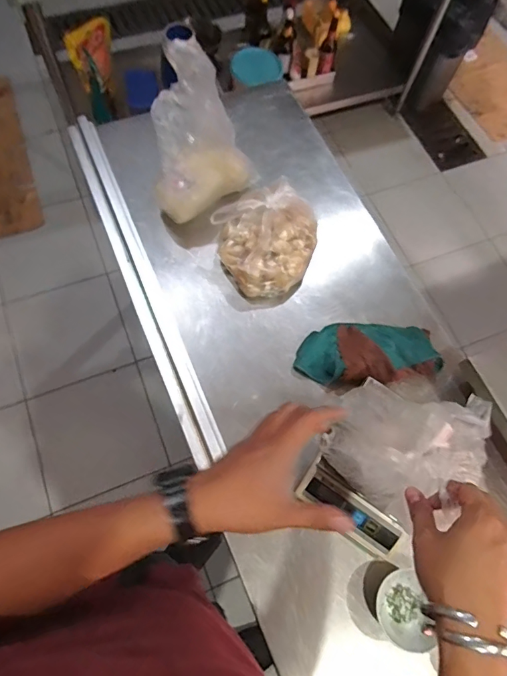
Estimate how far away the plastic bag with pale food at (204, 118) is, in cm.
81.2
